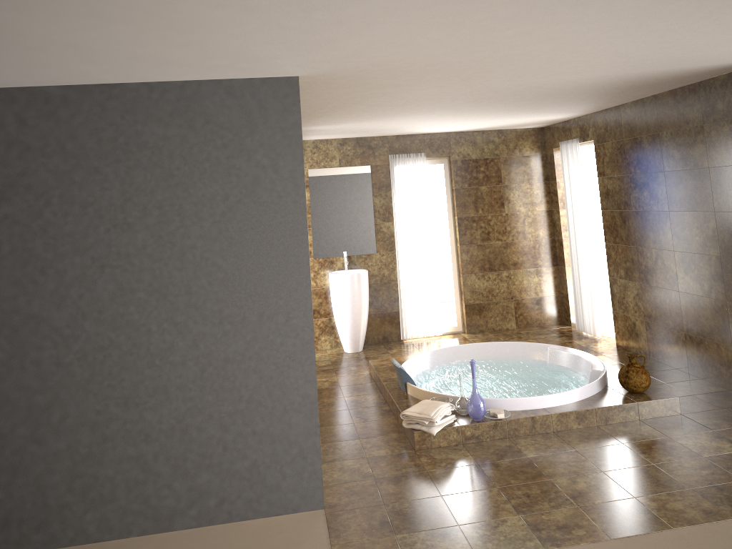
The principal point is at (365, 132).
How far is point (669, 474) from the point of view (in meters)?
3.62

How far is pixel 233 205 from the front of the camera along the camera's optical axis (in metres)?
3.62

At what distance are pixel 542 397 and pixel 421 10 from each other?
10.8 ft

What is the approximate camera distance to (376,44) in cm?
314

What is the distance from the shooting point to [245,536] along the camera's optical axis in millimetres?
3270

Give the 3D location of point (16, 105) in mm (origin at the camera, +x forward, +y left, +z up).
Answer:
(3514, 1986, 153)

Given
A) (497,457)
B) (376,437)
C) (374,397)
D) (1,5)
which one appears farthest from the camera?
(374,397)

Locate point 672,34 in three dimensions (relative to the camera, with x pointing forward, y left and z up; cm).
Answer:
(338, -168, 53)

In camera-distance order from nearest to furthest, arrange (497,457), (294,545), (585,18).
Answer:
(585,18), (294,545), (497,457)

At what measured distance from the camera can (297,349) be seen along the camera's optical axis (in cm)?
358

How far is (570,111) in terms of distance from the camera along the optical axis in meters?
6.53

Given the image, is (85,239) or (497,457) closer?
(85,239)

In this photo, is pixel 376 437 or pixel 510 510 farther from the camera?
pixel 376 437

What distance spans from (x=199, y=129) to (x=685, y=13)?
8.75 feet

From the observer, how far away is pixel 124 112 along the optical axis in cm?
359

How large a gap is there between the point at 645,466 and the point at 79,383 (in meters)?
3.35

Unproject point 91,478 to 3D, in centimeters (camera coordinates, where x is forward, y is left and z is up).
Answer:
(334, 149, -187)

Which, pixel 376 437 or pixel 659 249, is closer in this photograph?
pixel 376 437

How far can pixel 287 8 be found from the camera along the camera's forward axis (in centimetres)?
247

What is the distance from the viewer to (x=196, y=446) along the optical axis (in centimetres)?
344

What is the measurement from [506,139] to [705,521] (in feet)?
17.0

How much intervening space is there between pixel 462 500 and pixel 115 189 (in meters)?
2.65

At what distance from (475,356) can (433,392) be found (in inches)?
58.8
